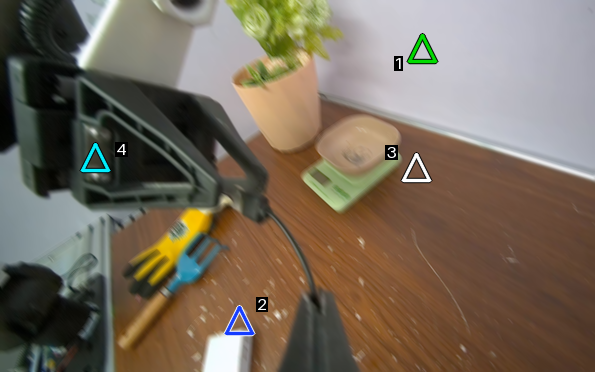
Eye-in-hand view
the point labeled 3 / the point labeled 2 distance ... 0.415 m
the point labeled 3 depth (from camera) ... 0.425 m
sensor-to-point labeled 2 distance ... 0.338 m
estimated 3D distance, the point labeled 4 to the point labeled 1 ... 0.537 m
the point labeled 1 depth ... 0.426 m
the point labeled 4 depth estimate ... 0.122 m
